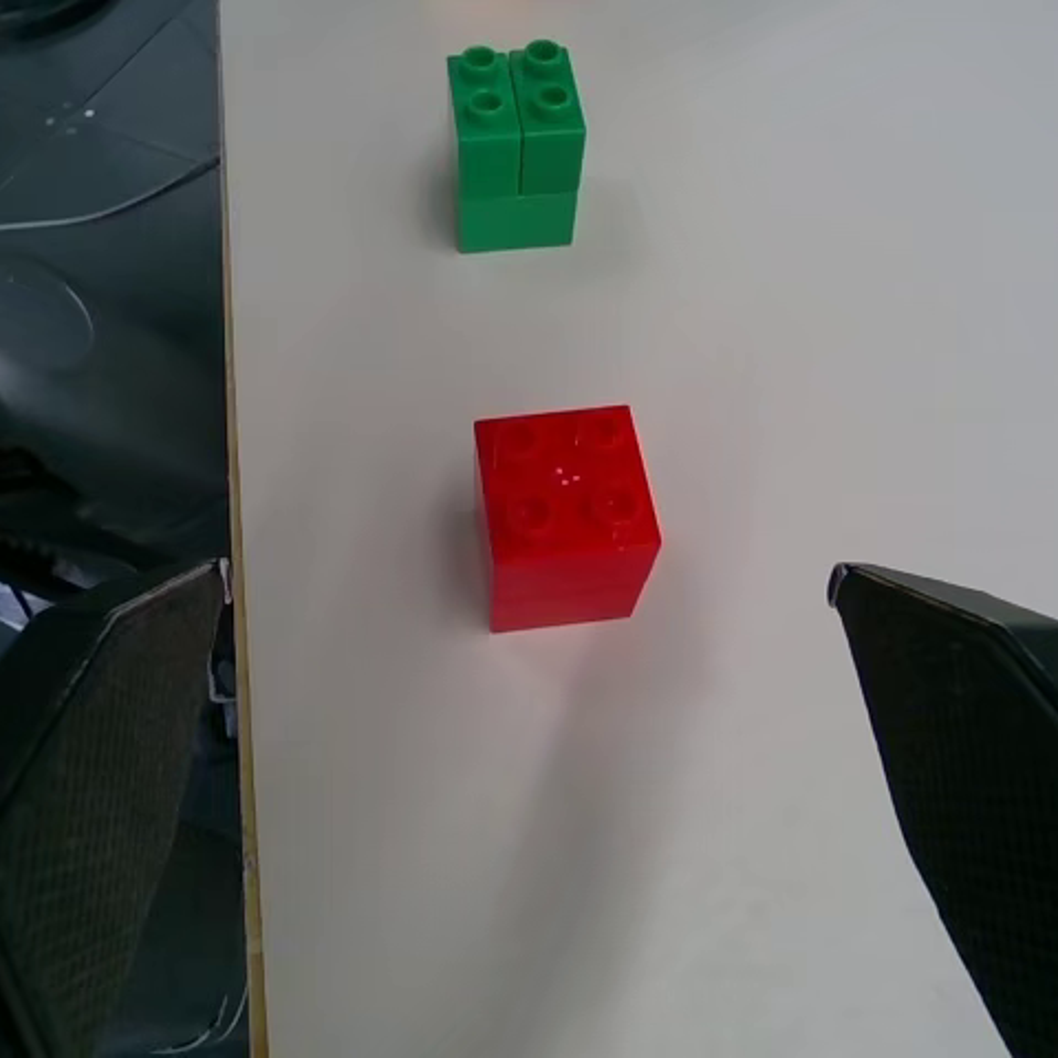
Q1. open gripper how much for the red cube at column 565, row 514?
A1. 0.031 meters.

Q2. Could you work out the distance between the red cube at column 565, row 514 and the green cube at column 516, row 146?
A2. 0.099 meters.

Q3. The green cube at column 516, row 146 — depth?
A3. 0.204 meters.

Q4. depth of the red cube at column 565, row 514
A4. 0.157 meters.

